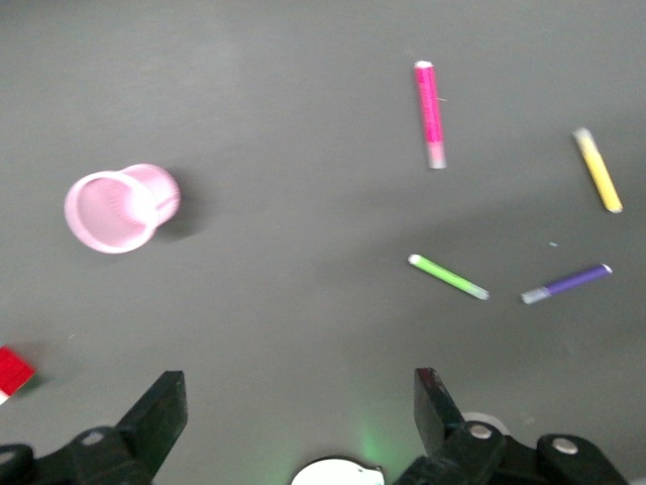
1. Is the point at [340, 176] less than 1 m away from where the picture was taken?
yes
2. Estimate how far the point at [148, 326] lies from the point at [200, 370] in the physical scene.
Roughly 0.10 m in a straight line.
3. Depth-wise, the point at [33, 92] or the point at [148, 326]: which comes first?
The point at [33, 92] sits closer.
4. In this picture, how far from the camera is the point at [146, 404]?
0.12 m, roughly.
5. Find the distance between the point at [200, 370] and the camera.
0.61 m.
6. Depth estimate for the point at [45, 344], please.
I'd estimate 0.57 m.
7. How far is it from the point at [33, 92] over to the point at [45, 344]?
Best guess: 0.35 m.
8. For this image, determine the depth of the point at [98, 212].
Around 0.47 m.
